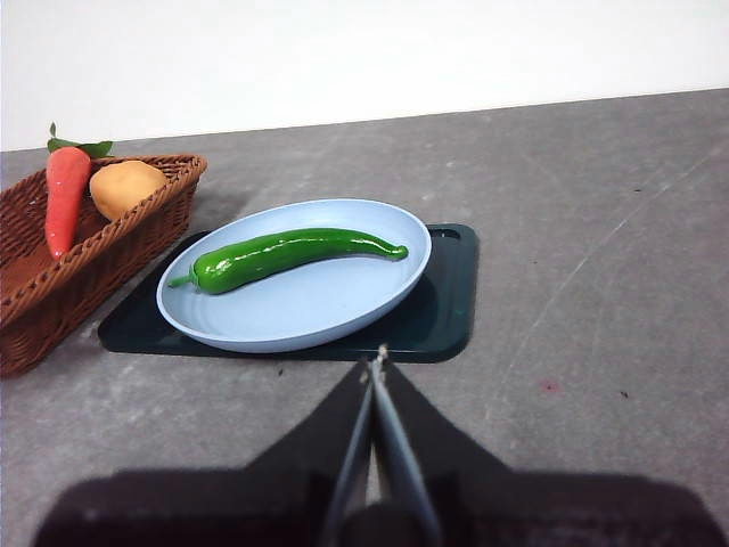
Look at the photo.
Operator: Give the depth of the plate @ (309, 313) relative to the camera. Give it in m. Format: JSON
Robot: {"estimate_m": 0.356}
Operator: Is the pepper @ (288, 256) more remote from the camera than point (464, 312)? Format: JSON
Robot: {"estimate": true}
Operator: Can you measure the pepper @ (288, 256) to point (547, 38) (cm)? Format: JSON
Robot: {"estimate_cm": 46.4}
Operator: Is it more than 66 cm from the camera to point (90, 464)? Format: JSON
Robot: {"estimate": false}
